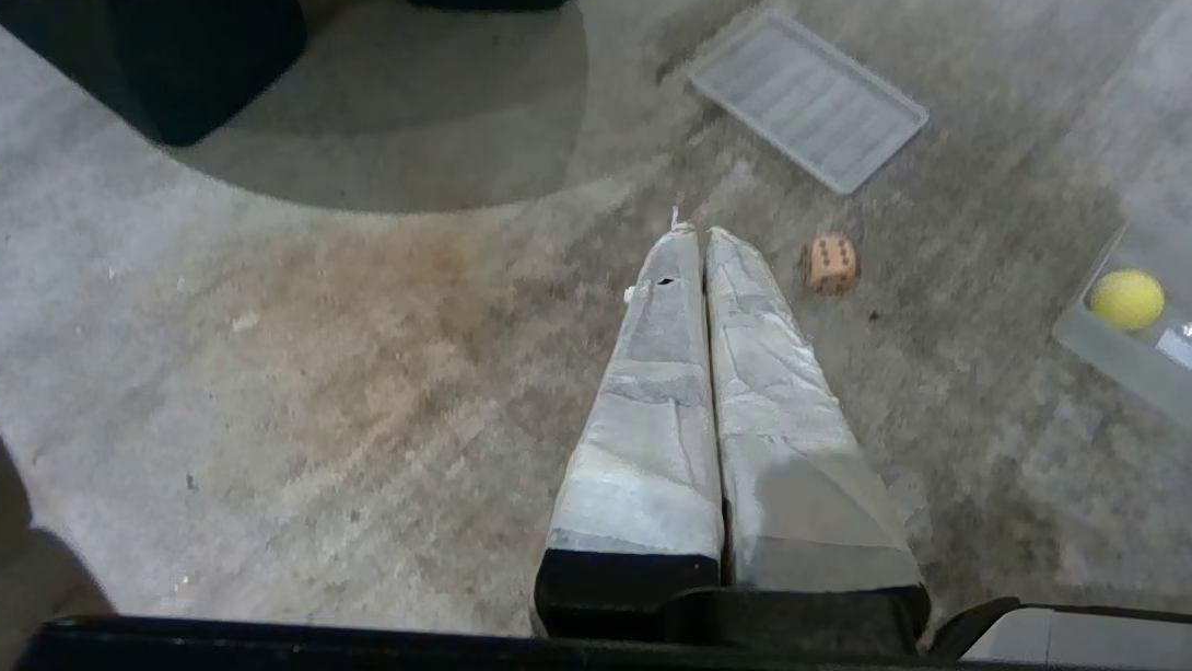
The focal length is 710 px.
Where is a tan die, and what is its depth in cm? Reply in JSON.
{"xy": [831, 264], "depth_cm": 77.5}
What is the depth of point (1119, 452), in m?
0.738
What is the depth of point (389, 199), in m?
0.860
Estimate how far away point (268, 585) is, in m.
0.659
